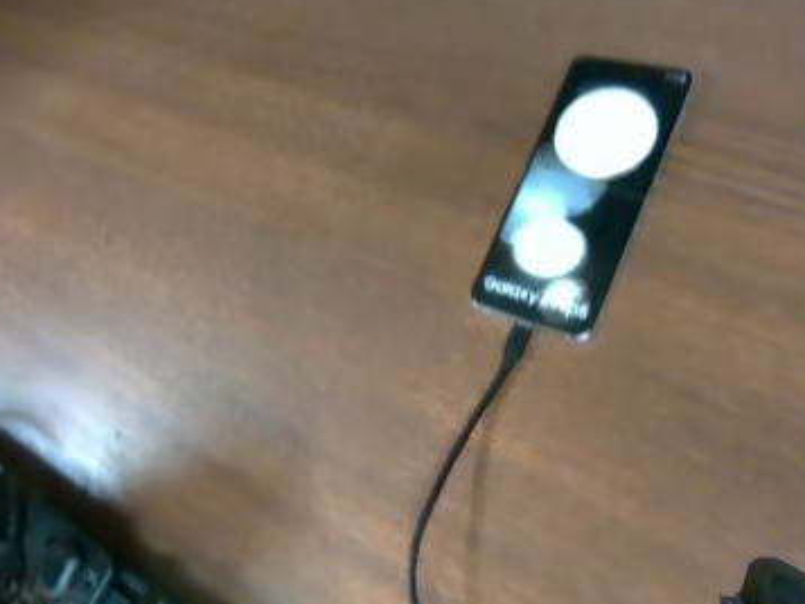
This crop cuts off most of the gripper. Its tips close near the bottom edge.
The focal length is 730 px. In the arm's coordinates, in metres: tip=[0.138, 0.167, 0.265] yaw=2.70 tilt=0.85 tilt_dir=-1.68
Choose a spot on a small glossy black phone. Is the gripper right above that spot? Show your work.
Small glossy black phone: pixel (569, 221)
Spot straight below the gripper: (600, 598)
Offset right in the image ≈ 0.002 m
Offset up in the image ≈ 0.195 m
Image right, in the arm's axes = (cos(yaw), sin(yaw)) = (cos(2.70), sin(2.70)) = (-0.904, 0.427)
Image up, in the arm's axes = (-sin(yaw), cos(yaw)) = (-0.427, -0.904)
Move = offset right · image right + offset up · image up = 0.002 · (-0.904, 0.427) + 0.195 · (-0.427, -0.904) = (-0.085, -0.175) m
Target = tip + move = (0.138, 0.167) + (-0.085, -0.175) = (0.053, -0.008) m
Length of the move = √((-0.085)² + (-0.175)²) = 0.195 m
Lined up (within 0.02 m)? 0.195 ≥ 0.02, so no
